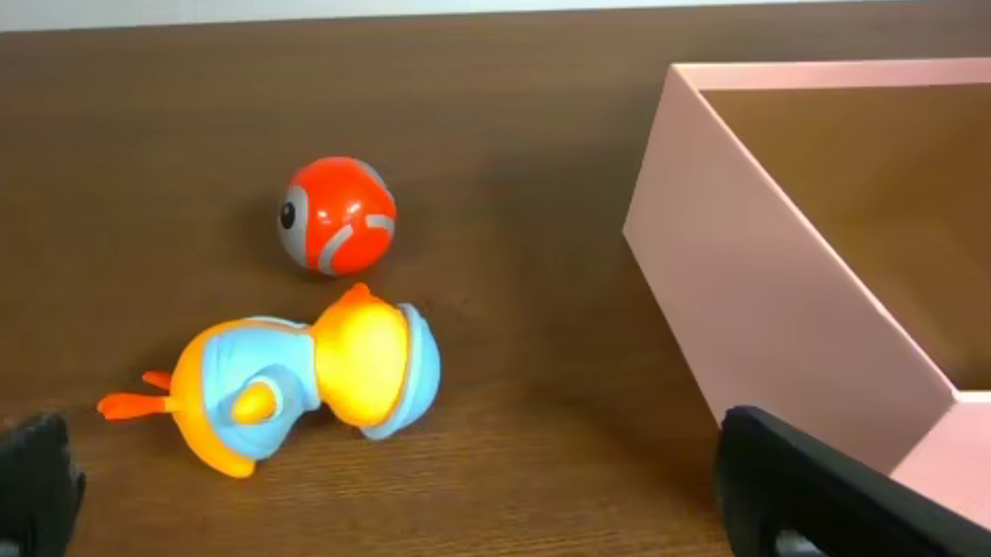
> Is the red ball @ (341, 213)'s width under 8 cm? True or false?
true
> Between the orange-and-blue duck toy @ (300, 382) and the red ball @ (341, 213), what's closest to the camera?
The closer one is the orange-and-blue duck toy.
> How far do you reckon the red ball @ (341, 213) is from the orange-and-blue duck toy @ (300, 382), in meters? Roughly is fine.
That's roughly 0.09 m.
